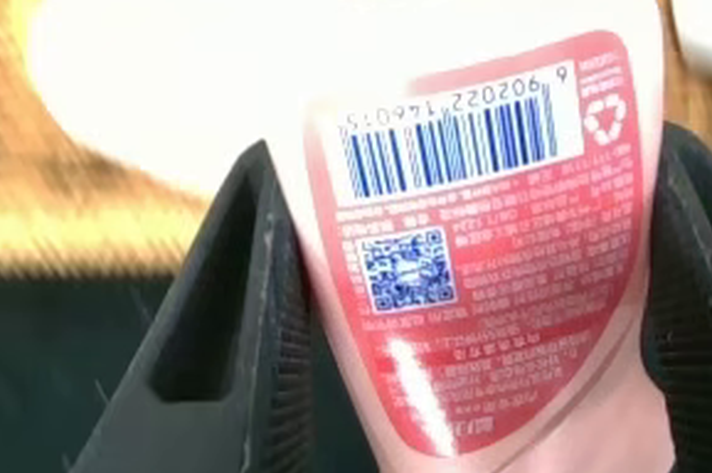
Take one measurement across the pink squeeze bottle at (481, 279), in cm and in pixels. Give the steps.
Real span ≈ 4.5 cm
Endpoints: (313, 284), (645, 275)
Span in pixels = √((645 - 313)² + (284 - 275)²) = 332 px
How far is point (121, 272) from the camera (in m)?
0.226
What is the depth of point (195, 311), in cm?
9.1
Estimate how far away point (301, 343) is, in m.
0.096
